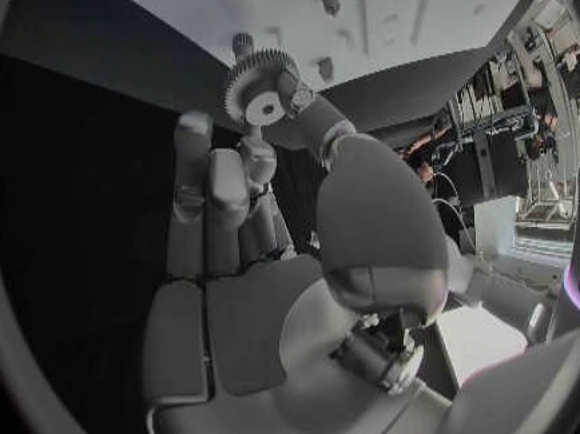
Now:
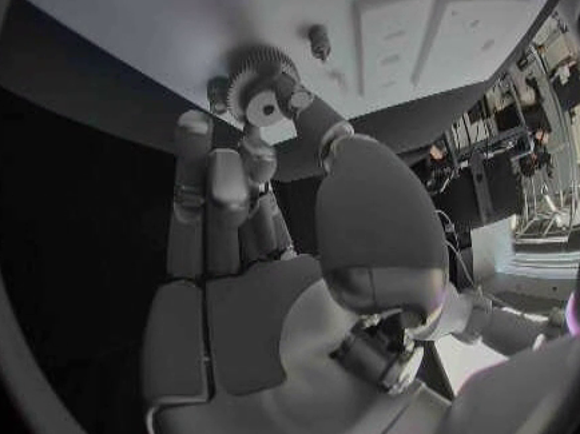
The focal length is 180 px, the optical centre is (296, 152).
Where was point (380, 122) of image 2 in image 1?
[384, 83]
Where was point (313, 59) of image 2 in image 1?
[325, 15]
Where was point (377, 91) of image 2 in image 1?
[380, 49]
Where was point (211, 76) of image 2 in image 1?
[235, 32]
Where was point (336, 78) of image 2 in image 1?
[344, 36]
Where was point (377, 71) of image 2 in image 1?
[379, 29]
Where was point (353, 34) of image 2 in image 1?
out of view
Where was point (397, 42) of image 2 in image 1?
[396, 2]
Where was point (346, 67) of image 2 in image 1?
[353, 25]
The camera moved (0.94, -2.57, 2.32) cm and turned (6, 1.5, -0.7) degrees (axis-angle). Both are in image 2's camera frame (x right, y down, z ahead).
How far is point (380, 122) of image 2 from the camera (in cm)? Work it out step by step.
In image 1: (384, 83)
Lens distortion: too large to triangulate
Depth ≈ 29.6 cm
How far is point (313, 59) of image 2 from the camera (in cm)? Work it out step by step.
In image 1: (325, 15)
Lens distortion: too large to triangulate
Depth ≈ 14.0 cm
